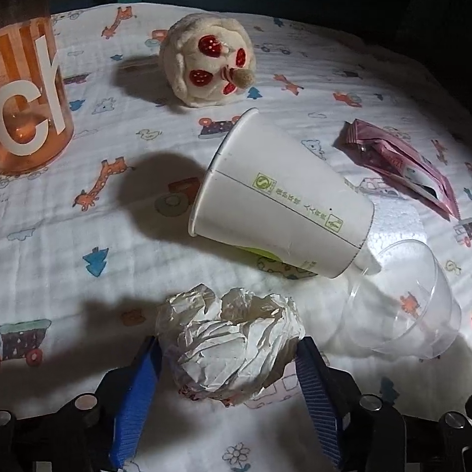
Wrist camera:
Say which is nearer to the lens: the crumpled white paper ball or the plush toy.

The crumpled white paper ball

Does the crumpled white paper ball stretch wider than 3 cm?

Yes

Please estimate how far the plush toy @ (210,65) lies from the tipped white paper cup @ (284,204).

14.8 cm

